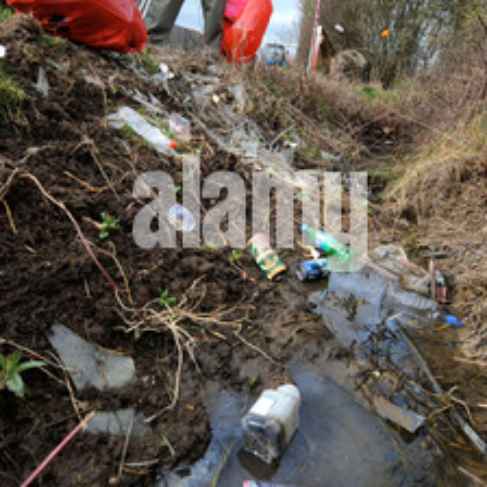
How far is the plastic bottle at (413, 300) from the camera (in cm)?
225.6
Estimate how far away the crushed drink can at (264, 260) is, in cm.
222.3
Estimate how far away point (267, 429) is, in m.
1.33
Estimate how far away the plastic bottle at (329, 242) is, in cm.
258.4
